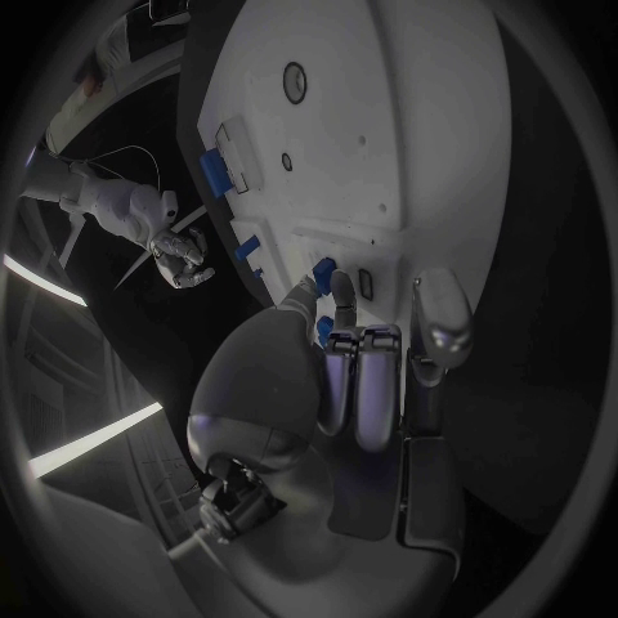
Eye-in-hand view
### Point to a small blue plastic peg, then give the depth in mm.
(323, 276), 144 millimetres

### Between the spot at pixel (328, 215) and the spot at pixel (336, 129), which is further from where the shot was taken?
spot at pixel (328, 215)

